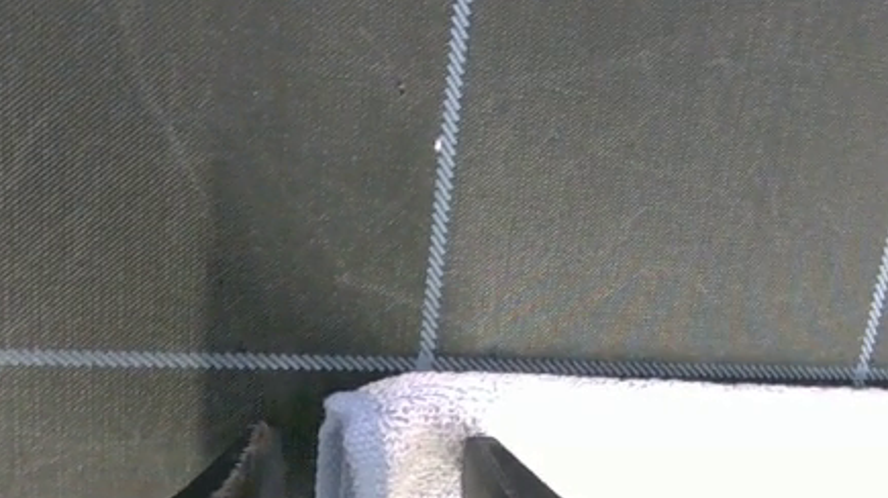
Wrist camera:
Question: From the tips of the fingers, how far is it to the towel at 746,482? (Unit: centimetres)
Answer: 8.8

